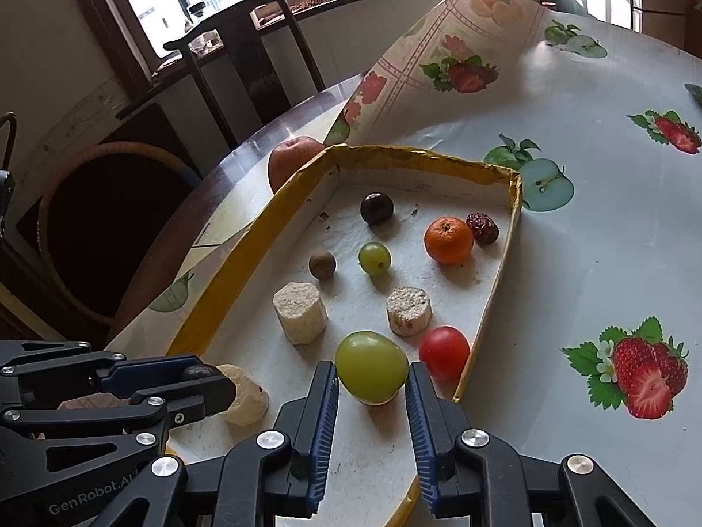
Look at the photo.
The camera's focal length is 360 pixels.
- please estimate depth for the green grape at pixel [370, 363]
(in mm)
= 111
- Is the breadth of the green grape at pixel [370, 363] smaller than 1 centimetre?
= No
